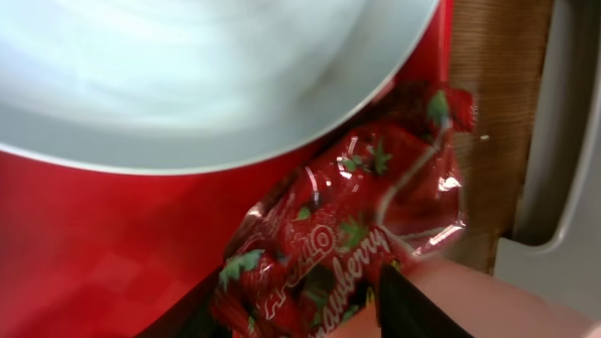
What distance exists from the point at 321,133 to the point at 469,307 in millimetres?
64

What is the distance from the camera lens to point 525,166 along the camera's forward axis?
202 mm

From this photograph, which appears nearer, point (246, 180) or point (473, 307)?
point (473, 307)

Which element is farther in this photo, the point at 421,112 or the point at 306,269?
the point at 421,112

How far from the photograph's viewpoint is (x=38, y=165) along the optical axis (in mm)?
92

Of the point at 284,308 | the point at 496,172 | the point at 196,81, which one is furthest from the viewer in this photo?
the point at 496,172

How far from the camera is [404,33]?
4.27 inches

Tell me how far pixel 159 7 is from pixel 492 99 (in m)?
0.17

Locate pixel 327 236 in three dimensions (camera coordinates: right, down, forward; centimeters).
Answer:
(0.7, 1.8, 8.8)

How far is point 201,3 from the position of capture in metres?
0.10

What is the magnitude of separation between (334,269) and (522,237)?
0.601ft

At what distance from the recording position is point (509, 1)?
16.5cm

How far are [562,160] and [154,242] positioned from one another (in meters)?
0.21

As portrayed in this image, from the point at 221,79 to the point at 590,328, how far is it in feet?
0.39

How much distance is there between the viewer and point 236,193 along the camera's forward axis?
120 millimetres

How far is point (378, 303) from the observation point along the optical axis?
0.09m

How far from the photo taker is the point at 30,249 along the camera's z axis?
9.6 cm

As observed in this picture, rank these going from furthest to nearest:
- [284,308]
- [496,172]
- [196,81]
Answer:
[496,172], [196,81], [284,308]

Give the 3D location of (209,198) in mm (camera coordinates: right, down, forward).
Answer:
(-32, 10, 116)

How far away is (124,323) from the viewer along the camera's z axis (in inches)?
4.44

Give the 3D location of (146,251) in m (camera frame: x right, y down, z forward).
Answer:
(-0.051, 0.028, 0.111)

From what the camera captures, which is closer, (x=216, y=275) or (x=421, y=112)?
(x=216, y=275)

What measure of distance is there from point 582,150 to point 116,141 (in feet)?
0.68
